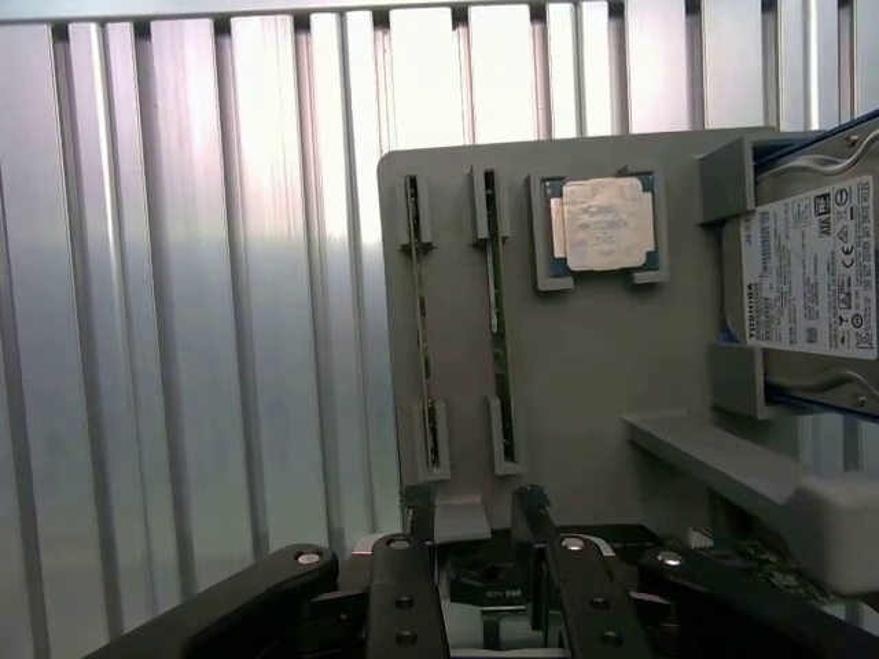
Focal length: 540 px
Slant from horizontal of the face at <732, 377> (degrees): 88 deg
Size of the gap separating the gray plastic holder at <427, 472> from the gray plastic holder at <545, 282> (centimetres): 7.1 cm
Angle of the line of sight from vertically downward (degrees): 2 deg
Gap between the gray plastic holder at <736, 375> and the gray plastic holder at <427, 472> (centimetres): 13.4 cm
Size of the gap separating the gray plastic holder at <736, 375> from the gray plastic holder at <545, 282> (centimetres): 4.0 cm
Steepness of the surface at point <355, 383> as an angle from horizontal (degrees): 0 deg
